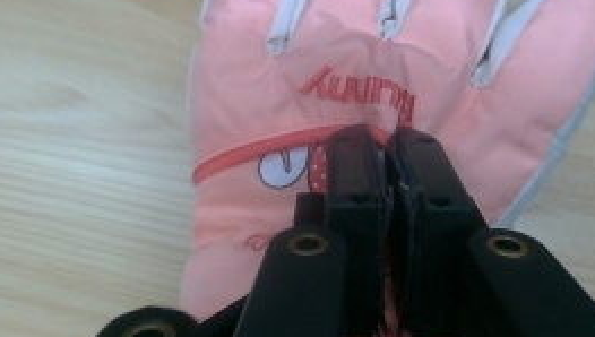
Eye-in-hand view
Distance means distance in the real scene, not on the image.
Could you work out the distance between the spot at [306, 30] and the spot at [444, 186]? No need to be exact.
Approximately 0.09 m.
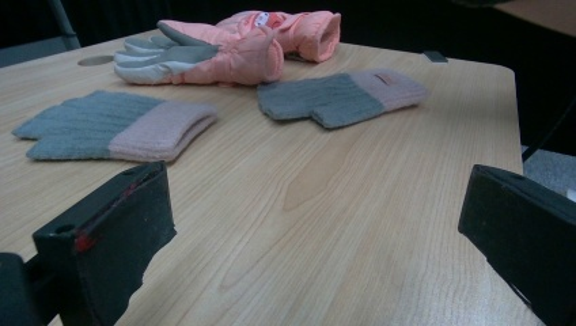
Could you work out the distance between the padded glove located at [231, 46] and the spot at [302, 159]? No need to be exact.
Approximately 0.18 m.
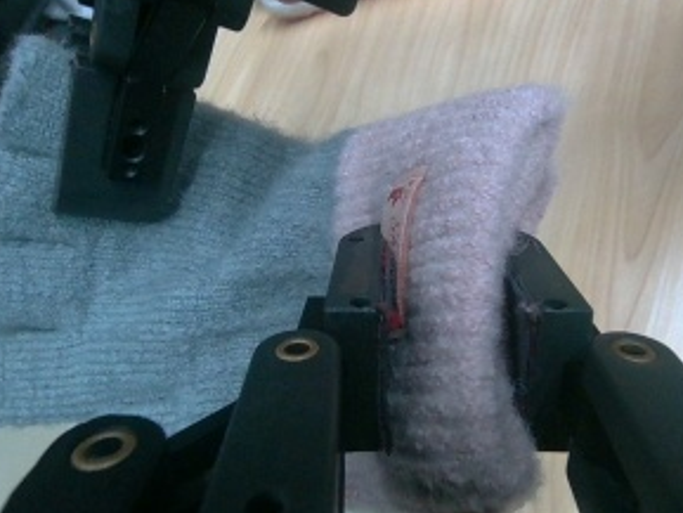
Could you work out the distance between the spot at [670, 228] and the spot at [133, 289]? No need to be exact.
Approximately 0.24 m.
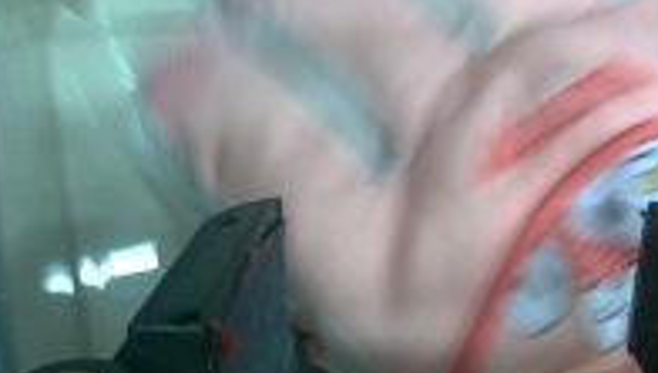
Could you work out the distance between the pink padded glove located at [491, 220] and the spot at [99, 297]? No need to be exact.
Approximately 0.12 m.
